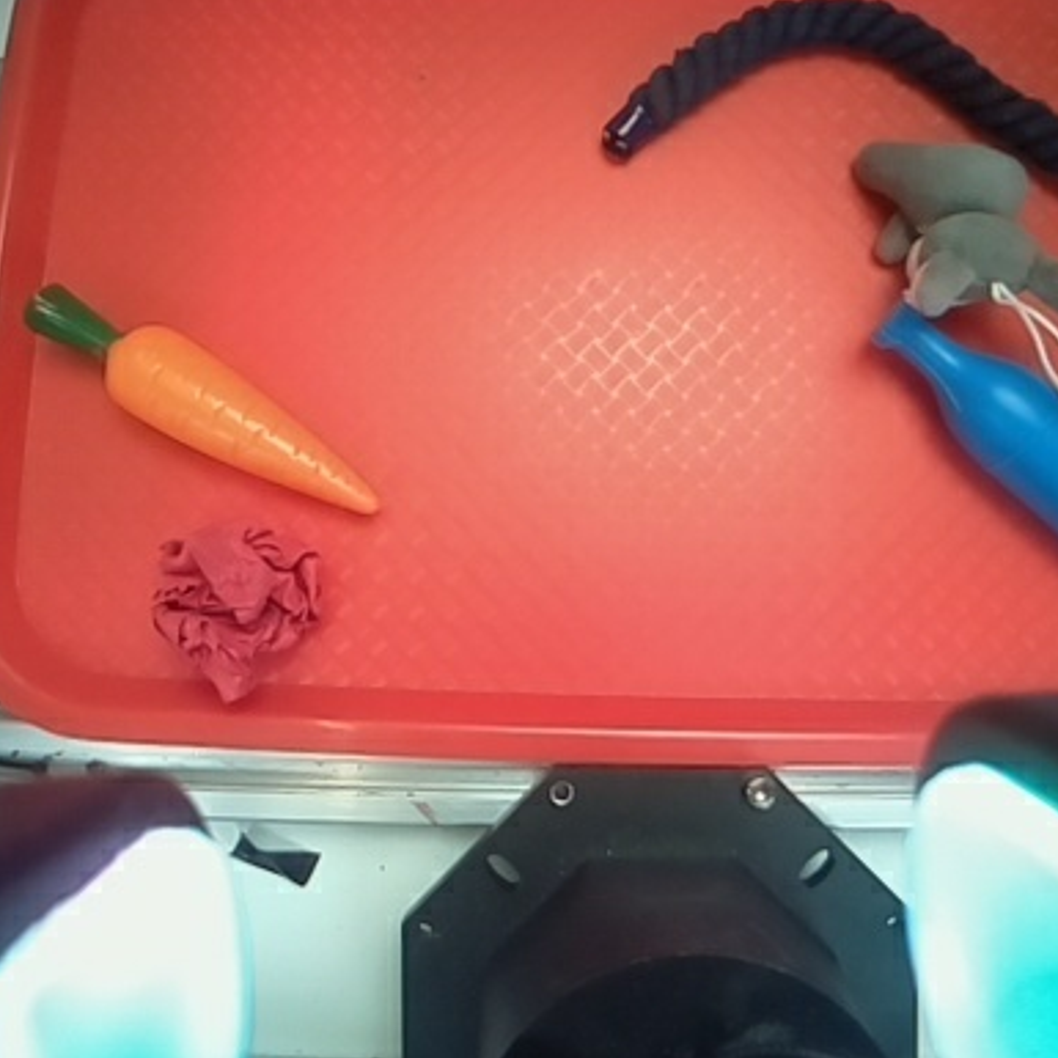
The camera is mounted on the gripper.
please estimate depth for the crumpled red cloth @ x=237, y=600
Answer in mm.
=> Around 269 millimetres.
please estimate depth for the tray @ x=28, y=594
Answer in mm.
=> Around 291 millimetres.
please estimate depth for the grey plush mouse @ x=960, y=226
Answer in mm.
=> Around 273 millimetres.
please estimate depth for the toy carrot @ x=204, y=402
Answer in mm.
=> Around 282 millimetres.
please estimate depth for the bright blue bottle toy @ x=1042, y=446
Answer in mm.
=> Around 274 millimetres.
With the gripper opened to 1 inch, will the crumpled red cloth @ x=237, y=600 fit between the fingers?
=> no
